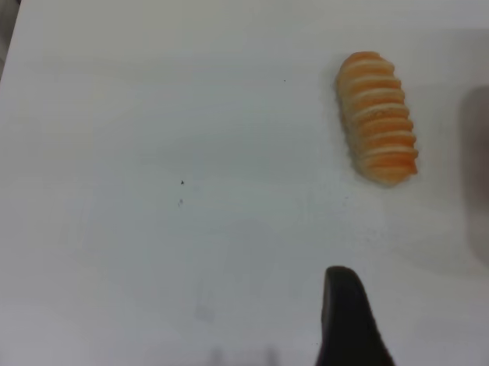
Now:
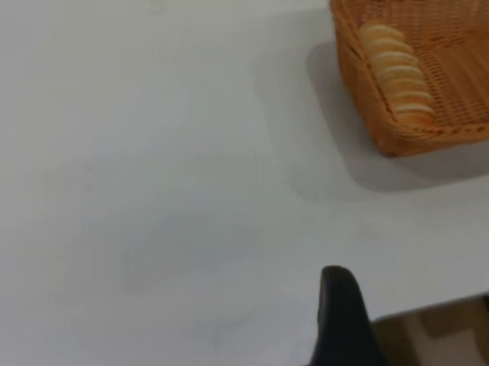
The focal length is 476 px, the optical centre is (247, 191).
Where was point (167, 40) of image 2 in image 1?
[281, 61]
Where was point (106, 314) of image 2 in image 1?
[168, 339]
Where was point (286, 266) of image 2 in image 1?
hidden
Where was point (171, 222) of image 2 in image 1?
[244, 261]
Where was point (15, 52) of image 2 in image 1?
[133, 49]
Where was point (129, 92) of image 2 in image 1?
[232, 113]
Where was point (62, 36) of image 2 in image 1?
[180, 39]
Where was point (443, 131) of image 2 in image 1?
out of view
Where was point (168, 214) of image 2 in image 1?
[243, 252]
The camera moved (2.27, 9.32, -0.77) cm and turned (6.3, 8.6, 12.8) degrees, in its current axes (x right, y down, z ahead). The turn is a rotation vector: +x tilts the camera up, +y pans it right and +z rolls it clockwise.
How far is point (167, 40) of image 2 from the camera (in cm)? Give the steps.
Match in image 1: (281, 61)
Lens distortion: small
Without the rotation = (281, 61) rotated by (-6.3, -8.6, -12.8) degrees = (187, 119)
Disparity in y = 119 - 40 = 79 px
Pixels from centre = 119 - 191 = -72 px
Depth = (focal length × move down - pixels from centre × move ahead) / disparity = (476 × 9.32 - (-72) × (-0.77)) / 79 = (4436.32 - 55.44) / 79 = 4380.88 / 79 = 55.5 cm
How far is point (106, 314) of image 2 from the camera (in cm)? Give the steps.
Match in image 1: (168, 339)
Lens distortion: small
Without the rotation = (168, 339) rotated by (-6.3, -8.6, -12.8) degrees = (132, 428)
Disparity in y = 428 - 314 = 114 px
Pixels from centre = 428 - 191 = 237 px
Depth = (focal length × move down - pixels from centre × move ahead) / disparity = (476 × 9.32 - 237 × (-0.77)) / 114 = (4436.32 - (-182.49)) / 114 = 4618.81 / 114 = 40.5 cm
